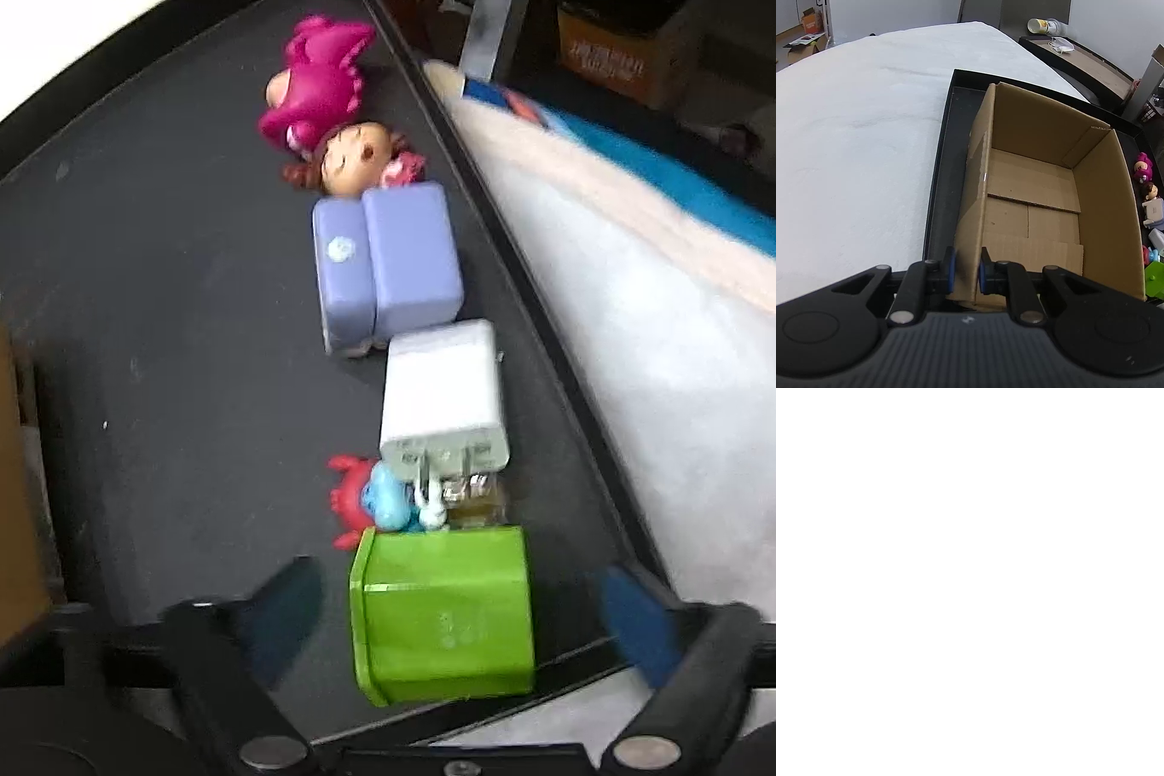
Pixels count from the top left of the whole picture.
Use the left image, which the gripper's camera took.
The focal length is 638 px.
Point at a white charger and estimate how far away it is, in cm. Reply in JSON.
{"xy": [444, 392], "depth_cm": 18.2}
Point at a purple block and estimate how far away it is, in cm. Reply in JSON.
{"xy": [389, 263], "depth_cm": 18.4}
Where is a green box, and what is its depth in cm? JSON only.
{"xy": [444, 613], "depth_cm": 15.7}
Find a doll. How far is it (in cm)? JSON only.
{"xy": [359, 157], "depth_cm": 20.5}
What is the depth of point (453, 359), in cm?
18.9
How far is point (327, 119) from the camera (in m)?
0.216
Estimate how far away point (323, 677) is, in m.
0.205
